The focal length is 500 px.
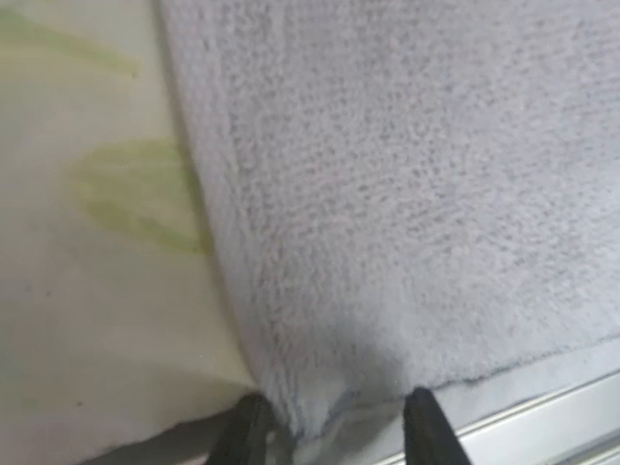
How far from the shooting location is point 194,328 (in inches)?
3.57

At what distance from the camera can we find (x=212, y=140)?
0.247 feet

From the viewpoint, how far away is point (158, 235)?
0.081 m

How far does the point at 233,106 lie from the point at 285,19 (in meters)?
0.014

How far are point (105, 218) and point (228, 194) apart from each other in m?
0.018

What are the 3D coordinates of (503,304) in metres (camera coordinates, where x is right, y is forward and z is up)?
(0.039, 0.104, -0.013)

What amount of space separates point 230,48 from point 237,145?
0.014 meters

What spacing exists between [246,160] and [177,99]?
0.013 metres

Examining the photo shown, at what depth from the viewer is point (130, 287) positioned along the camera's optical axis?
0.084 m

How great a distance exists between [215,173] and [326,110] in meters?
0.019

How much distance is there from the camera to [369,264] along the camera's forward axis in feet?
0.304

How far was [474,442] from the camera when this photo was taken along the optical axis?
12.6 cm

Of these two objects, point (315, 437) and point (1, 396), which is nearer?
point (1, 396)

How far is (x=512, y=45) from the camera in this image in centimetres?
7.6

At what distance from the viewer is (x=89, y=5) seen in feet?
0.208

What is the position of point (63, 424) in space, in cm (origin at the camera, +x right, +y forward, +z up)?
(-4.1, 9.3, -2.8)

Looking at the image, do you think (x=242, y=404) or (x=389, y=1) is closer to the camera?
(x=389, y=1)

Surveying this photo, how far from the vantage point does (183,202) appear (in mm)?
79

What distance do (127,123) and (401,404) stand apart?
7.5cm

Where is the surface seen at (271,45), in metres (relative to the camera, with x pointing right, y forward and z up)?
(-0.006, 0.071, 0.026)
